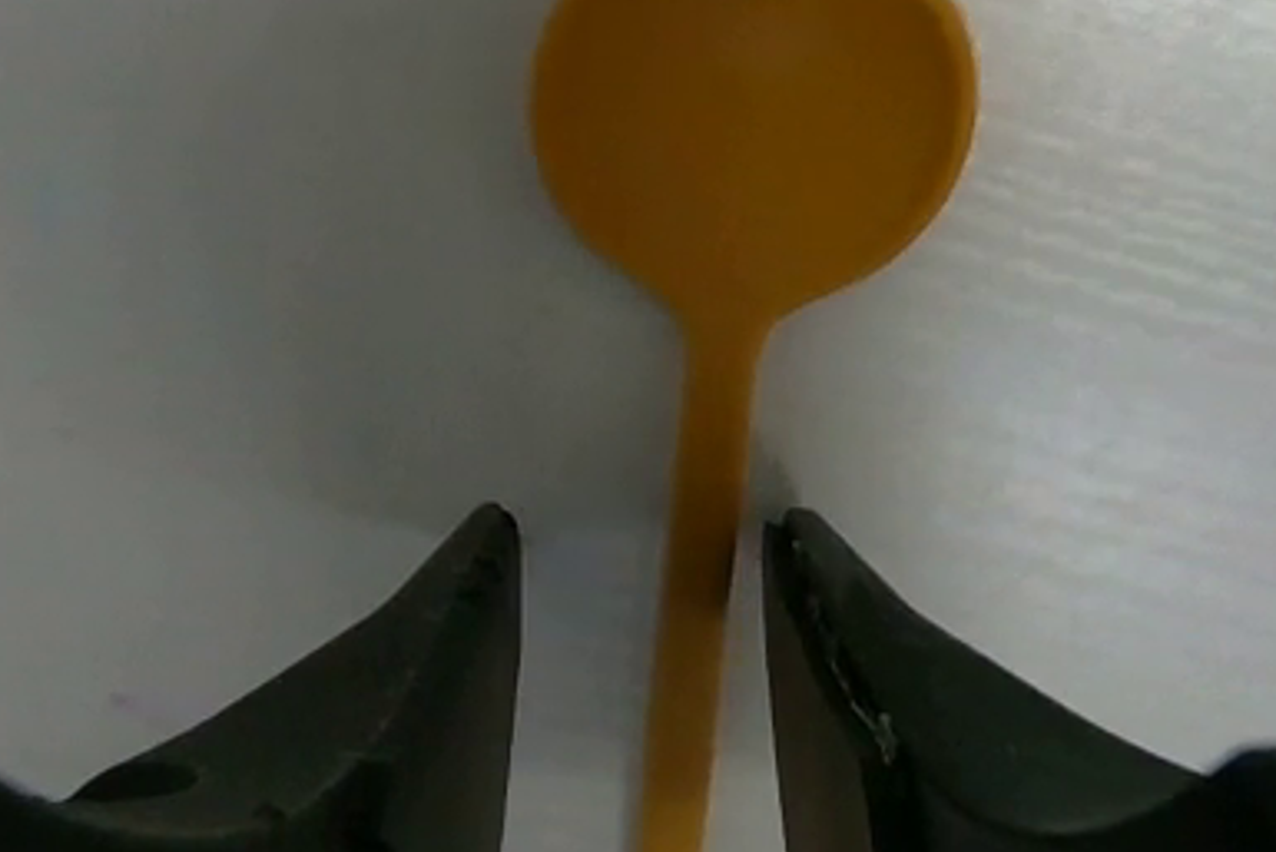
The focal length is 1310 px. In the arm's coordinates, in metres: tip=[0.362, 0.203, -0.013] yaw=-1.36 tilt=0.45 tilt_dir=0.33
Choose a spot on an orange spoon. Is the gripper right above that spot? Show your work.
Orange spoon: pixel (747, 140)
Spot straight below the gripper: (642, 526)
Error right in the image ≈ 0.011 m
Error up in the image ≈ 0.047 m
Image right, in the arm's axes = (cos(yaw), sin(yaw)) = (cos(-1.36), sin(-1.36)) = (0.209, -0.978)
Image up, in the arm's axes = (-sin(yaw), cos(yaw)) = (0.978, 0.209)
Move = error right × image right + error up × image up = 0.011 × (0.209, -0.978) + 0.047 × (0.978, 0.209) = (0.048, -0.001) m
New position = tip + move = (0.362, 0.203) + (0.048, -0.001) = (0.410, 0.202) m
Distance to move = √(0.048² + (-0.001)²) = 0.048 m
Lined up (within 0.02 m)? 0.048 ≥ 0.02, so no
